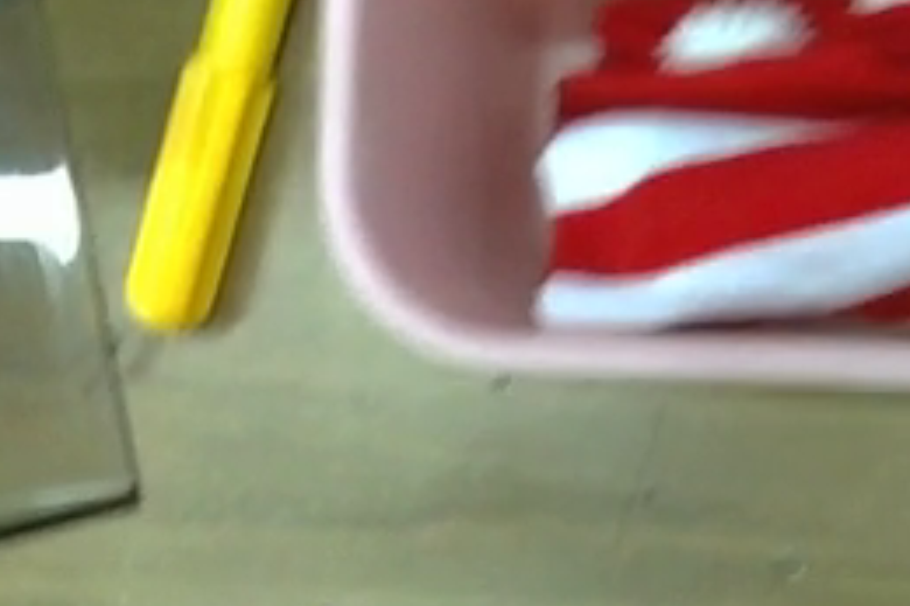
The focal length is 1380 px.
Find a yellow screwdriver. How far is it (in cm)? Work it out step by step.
Location: (218, 113)
Edge pixels: (206, 7), (287, 29)
Size in pixels = √((287 − 206)² + (29 − 7)²) = 84 px
True size ≈ 1.7 cm
Distance = focal length × true size / size in pixels = 1380 × 1.7 / 84 = 27.9 cm
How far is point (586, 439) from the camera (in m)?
0.274
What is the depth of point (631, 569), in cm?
27.3
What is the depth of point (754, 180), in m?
0.195
